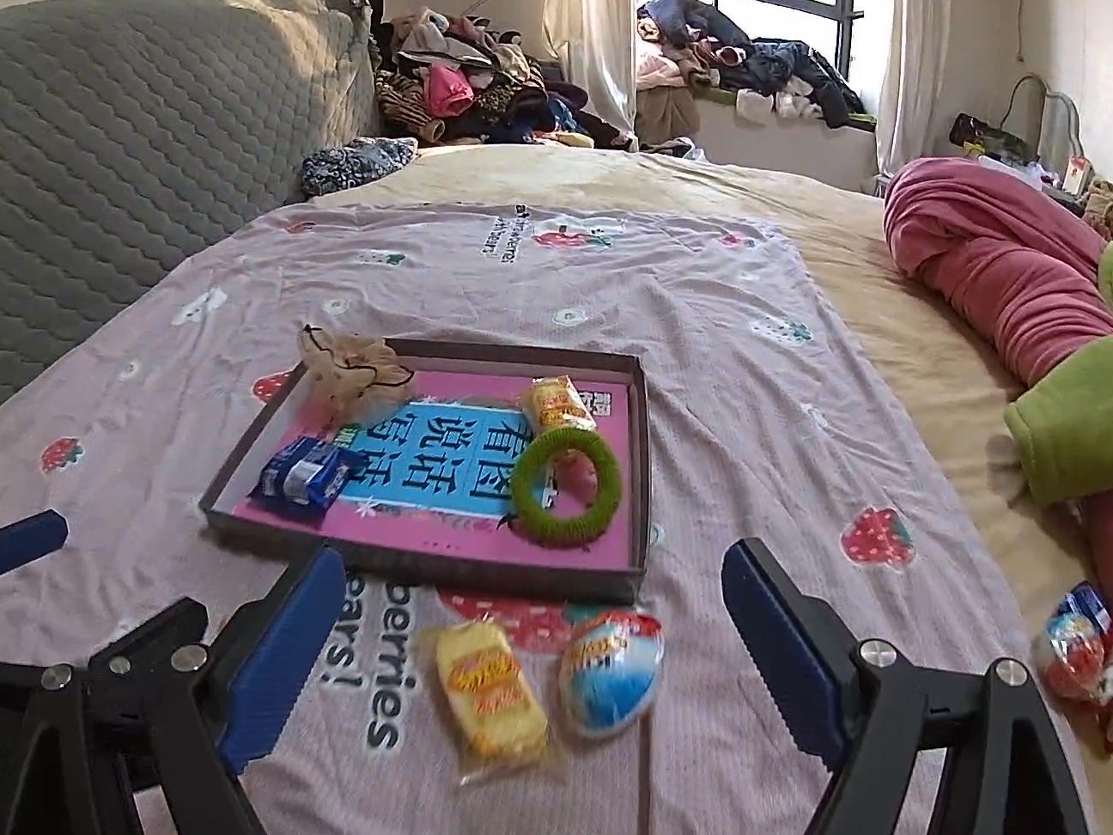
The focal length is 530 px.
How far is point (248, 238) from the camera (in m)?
0.767
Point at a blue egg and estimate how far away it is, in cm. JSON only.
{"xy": [611, 662], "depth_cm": 21.3}
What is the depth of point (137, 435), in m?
0.394
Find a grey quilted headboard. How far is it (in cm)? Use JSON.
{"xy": [172, 119], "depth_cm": 71.0}
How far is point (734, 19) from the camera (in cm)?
244.0
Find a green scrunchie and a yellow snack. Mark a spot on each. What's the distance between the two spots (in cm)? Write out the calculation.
Green scrunchie: pixel (553, 530), depth ≈ 32.1 cm
Yellow snack: pixel (501, 721), depth ≈ 20.7 cm
Offset in the image plane ≈ 6.9 cm
Depth offset = 32.1 − 20.7 = 11.4 cm
Total distance = √(offset in the image plane² + depth offset²) = √(6.9² + 11.4²) = 13.3 cm
